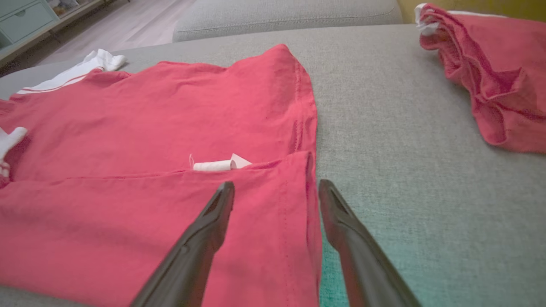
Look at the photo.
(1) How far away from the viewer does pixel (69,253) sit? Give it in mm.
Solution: 129 mm
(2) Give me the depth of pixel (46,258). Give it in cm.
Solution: 12.7 cm
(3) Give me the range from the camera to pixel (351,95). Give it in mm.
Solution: 186 mm
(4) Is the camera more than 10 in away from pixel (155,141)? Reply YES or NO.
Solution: NO
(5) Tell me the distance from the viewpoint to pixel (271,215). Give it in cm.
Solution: 12.0 cm
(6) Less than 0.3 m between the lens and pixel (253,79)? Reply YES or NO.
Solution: YES
